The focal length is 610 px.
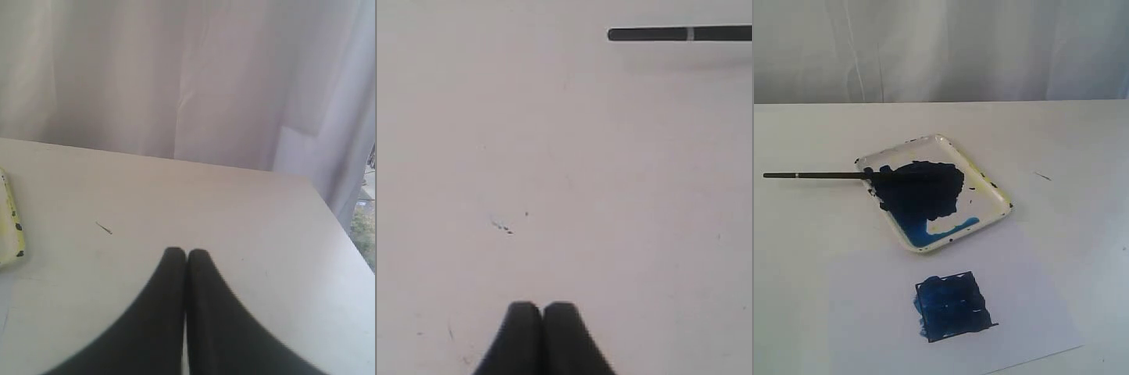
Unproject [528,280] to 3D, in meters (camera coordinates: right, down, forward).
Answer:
(-0.018, 0.046, 0.302)

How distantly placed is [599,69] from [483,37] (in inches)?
4.22

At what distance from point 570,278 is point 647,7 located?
0.295 m

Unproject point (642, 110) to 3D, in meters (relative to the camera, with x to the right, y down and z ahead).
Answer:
(0.051, -0.051, 0.406)

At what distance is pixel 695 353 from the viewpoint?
270 millimetres

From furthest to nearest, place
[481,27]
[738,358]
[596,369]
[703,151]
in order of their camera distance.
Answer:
[481,27], [703,151], [738,358], [596,369]

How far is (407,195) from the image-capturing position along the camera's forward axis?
0.351 meters

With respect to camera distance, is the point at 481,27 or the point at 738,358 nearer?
the point at 738,358

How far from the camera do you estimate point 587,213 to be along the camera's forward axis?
1.103ft

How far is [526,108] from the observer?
0.414 meters

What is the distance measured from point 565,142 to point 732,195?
0.106m

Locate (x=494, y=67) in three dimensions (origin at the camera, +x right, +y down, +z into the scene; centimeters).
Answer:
(-5.3, -9.0, 45.6)

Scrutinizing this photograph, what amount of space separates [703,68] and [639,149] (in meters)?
0.103

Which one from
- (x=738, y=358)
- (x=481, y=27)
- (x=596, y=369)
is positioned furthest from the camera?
(x=481, y=27)

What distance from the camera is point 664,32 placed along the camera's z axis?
422 millimetres

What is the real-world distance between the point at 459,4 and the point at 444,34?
55 millimetres

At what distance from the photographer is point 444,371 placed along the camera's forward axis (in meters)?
0.265

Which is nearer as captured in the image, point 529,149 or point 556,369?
point 556,369

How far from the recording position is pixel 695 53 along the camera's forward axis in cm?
45.6

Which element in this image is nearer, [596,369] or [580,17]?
[596,369]

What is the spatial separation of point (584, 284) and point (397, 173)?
0.464 ft

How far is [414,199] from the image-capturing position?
0.348 m

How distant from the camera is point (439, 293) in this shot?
0.297m
